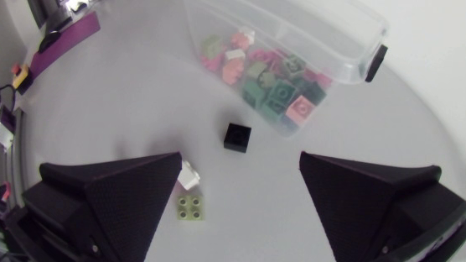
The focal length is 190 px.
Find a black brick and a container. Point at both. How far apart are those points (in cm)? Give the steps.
Black brick: at (237, 136), depth ≈ 25.6 cm
Container: at (351, 29), depth ≈ 24.2 cm
Gap across the image ≈ 23.6 cm
Depth gap = 25.6 - 24.2 = 1.4 cm
Straight-line distance = √(gap across the image² + depth gap²) = √(23.6² + 1.4²) = 23.6 cm
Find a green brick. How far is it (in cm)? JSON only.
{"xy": [192, 207], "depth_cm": 19.7}
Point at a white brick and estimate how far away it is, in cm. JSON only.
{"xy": [189, 176], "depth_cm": 20.9}
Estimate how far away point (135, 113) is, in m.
0.29
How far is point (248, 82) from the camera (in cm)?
26.6
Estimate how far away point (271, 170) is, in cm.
25.0
